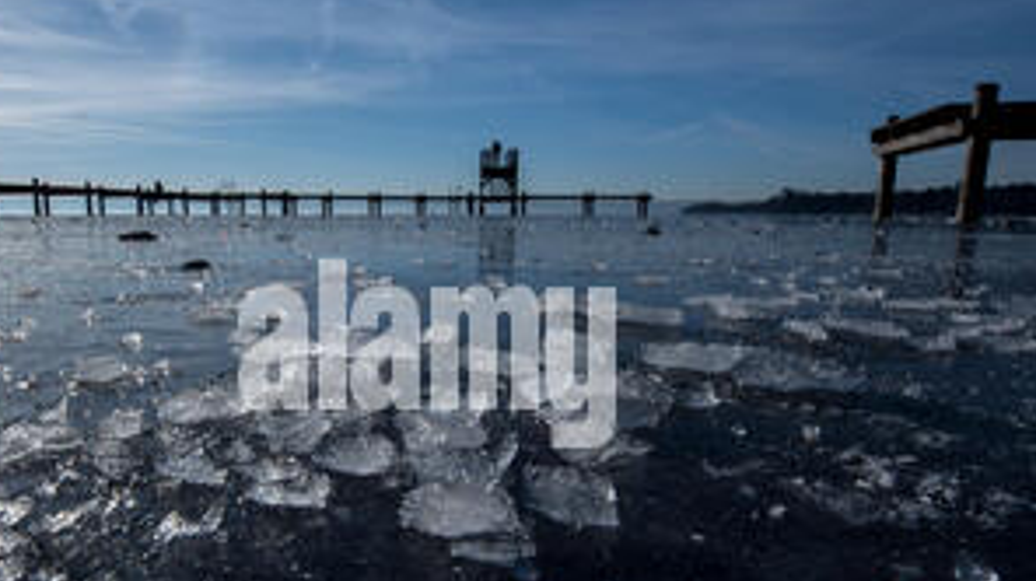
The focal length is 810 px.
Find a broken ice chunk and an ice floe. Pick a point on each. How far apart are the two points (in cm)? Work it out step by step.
Broken ice chunk: at (460, 512), depth ≈ 55.9 cm
Ice floe: at (572, 495), depth ≈ 59.1 cm
Offset across the image ≈ 8.3 cm
Depth offset = 59.1 − 55.9 = 3.2 cm
Straight-line distance = √(offset across the image² + depth offset²) = √(8.3² + 3.2²) = 8.9 cm
